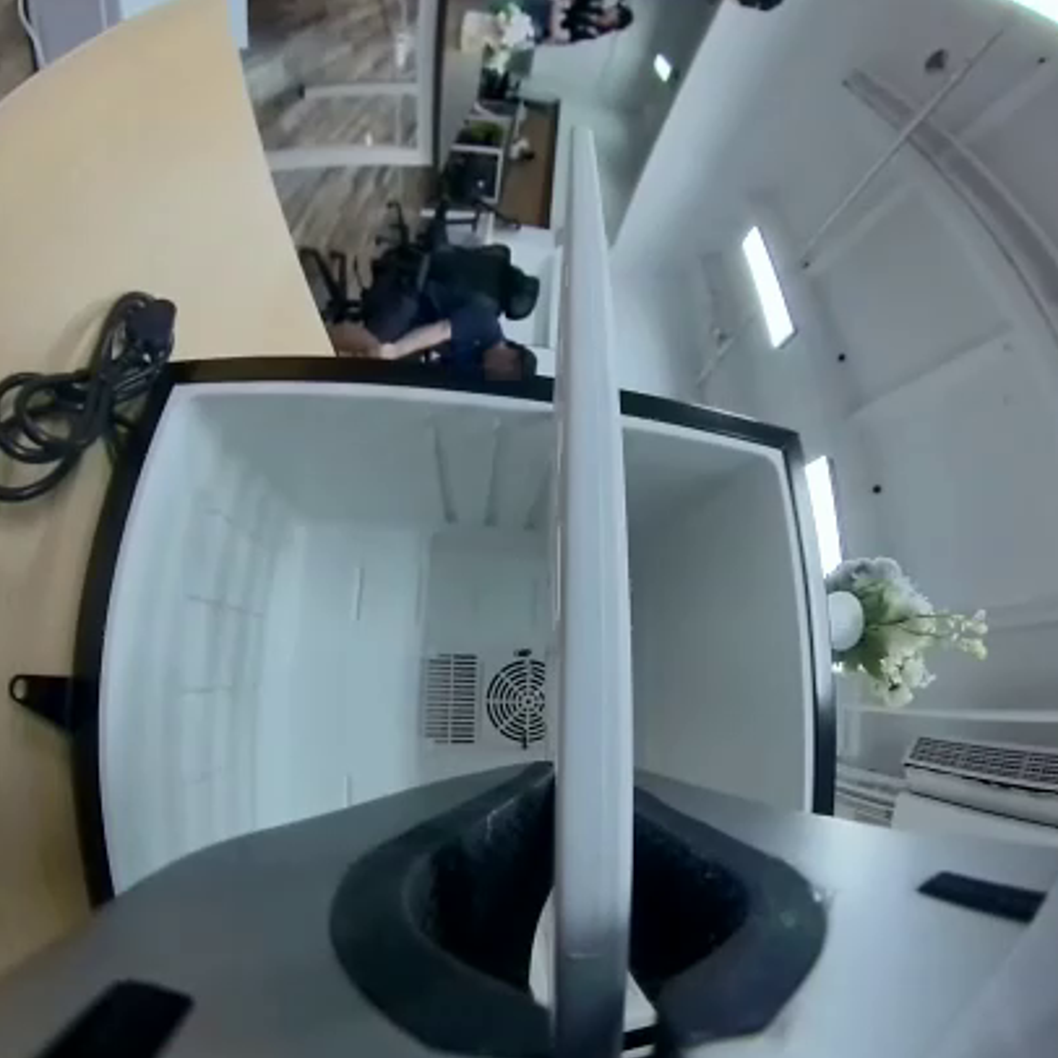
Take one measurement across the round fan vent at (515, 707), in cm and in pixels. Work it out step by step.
Physical size ≈ 8.3 cm
Edge pixels: (513, 660), (517, 744)
Apparent size = √((517 − 513)² + (744 − 660)²) = 84 px
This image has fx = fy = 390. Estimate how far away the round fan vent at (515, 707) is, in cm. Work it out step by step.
Distance = focal length × physical size / apparent size = 390 × 8.3 / 84 = 38.5 cm
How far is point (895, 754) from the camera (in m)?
1.820
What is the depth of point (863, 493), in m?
2.245
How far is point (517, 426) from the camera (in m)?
0.233
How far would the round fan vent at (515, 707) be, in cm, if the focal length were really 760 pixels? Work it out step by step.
Distance = focal length × physical size / apparent size = 760 × 8.3 / 84 = 75.1 cm
